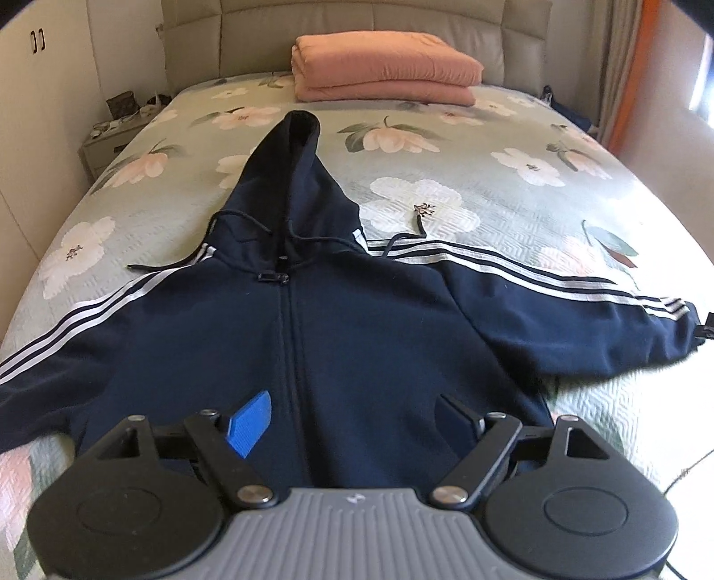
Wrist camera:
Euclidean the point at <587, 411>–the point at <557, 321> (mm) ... 117
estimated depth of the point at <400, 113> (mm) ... 812
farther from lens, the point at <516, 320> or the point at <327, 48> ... point at <327, 48>
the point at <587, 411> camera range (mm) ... 295
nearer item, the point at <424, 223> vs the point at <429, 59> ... point at <424, 223>
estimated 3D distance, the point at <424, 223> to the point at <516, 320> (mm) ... 215
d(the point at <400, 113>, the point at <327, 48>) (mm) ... 353
